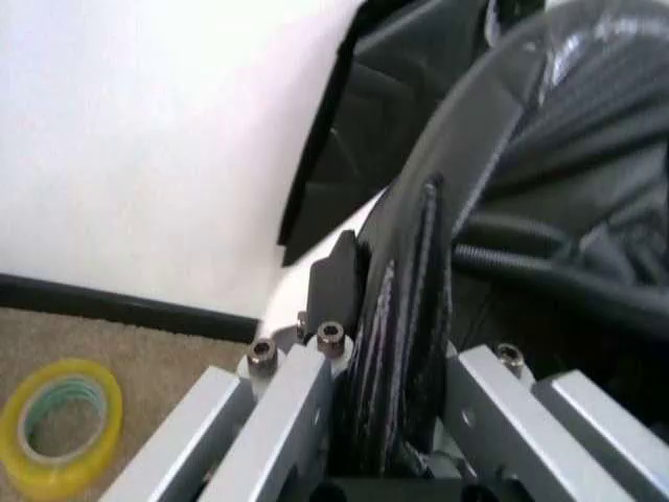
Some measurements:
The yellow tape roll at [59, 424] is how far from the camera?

43.4 cm

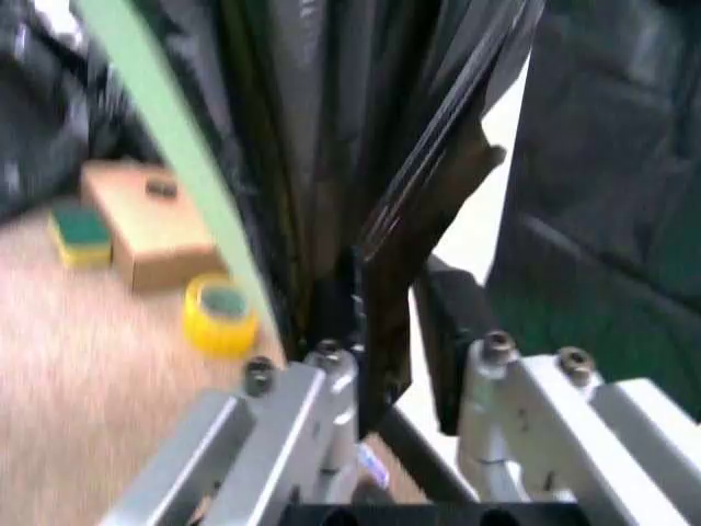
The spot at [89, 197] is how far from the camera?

66.5 cm

